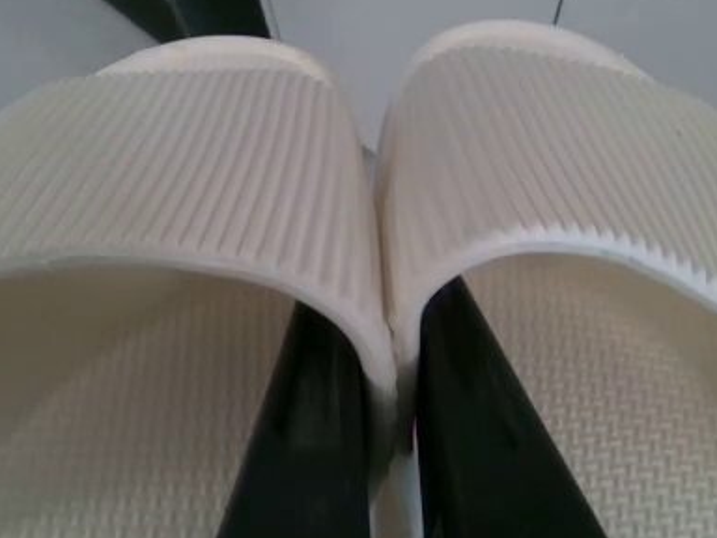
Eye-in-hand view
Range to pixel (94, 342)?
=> 5.9 inches
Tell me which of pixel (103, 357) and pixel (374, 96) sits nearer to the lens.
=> Pixel (103, 357)
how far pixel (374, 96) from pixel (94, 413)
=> 17.2 inches
